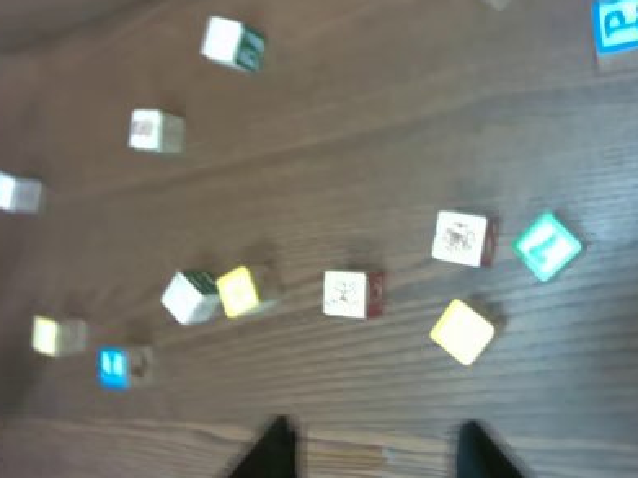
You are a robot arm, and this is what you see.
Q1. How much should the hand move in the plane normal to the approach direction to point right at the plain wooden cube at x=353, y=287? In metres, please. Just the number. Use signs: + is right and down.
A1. -0.026, 0.096

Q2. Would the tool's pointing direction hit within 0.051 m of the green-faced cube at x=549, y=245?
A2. Nope.

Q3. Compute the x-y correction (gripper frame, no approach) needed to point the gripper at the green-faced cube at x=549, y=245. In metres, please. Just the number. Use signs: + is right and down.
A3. 0.088, 0.050

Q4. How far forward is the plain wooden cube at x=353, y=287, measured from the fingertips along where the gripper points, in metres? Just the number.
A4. 0.236

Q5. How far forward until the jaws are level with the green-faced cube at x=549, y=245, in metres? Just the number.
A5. 0.201

